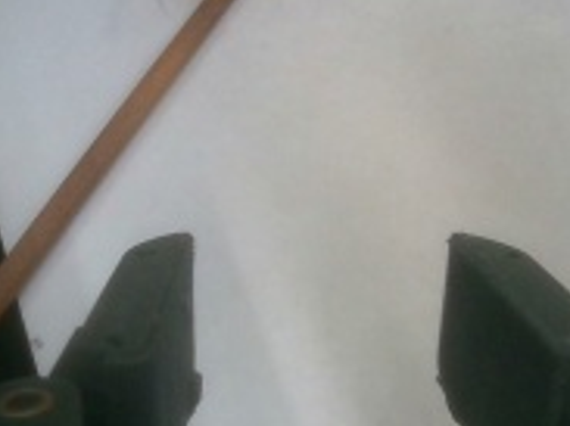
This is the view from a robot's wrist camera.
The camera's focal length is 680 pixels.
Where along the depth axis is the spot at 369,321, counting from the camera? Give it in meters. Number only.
0.185

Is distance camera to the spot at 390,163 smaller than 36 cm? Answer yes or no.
yes

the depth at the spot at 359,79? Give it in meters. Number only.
0.203

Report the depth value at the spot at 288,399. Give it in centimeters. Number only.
17.8

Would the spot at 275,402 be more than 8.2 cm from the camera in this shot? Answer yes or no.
yes

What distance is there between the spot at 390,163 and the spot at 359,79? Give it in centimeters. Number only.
2.7

